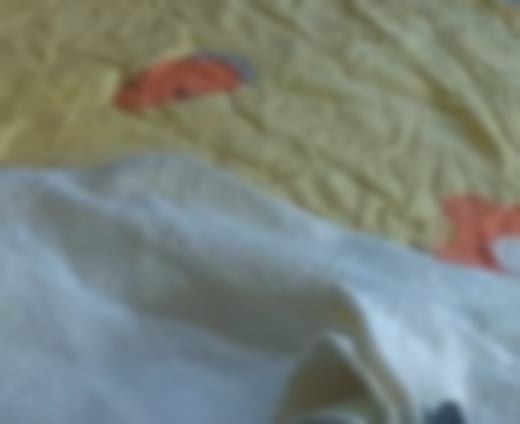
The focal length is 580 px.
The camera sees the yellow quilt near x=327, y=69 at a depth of 366 mm.
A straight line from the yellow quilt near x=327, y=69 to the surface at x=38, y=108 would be 185 mm long.
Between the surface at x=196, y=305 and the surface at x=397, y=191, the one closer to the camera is the surface at x=196, y=305.
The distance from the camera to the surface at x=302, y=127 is 307 mm.
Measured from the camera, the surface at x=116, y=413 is 147 mm away.
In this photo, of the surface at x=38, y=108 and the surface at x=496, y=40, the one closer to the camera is the surface at x=38, y=108.
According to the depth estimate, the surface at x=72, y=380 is 153 mm from the camera.
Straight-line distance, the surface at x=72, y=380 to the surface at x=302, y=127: 194 mm.
